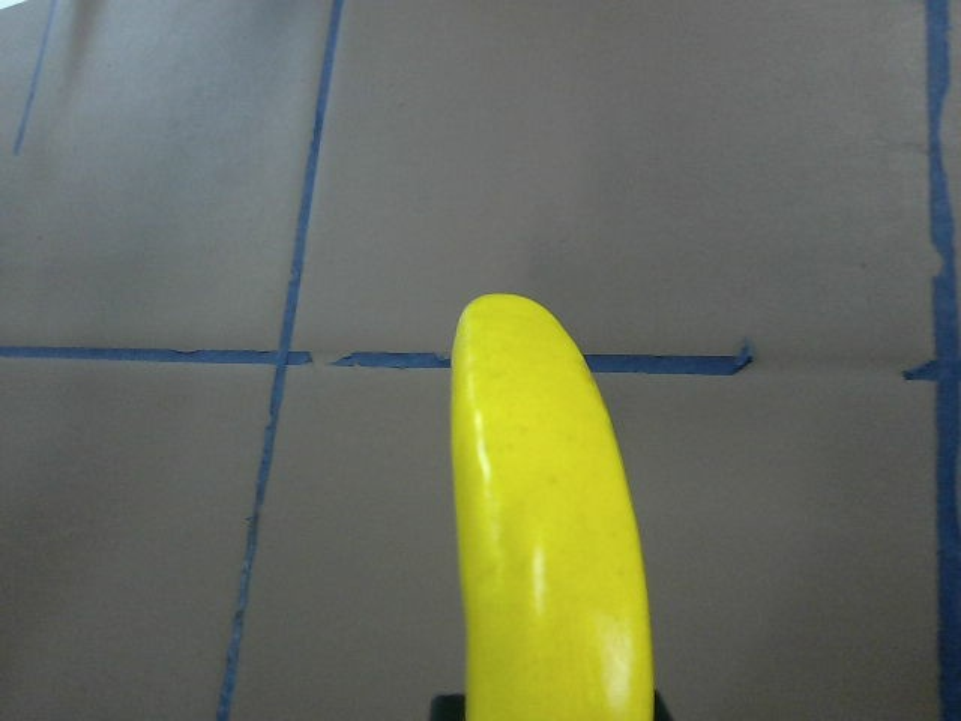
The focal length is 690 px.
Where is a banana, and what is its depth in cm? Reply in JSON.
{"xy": [548, 541], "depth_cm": 13.3}
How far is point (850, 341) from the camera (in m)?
0.34
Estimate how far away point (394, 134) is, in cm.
49.4
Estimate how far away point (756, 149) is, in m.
0.38
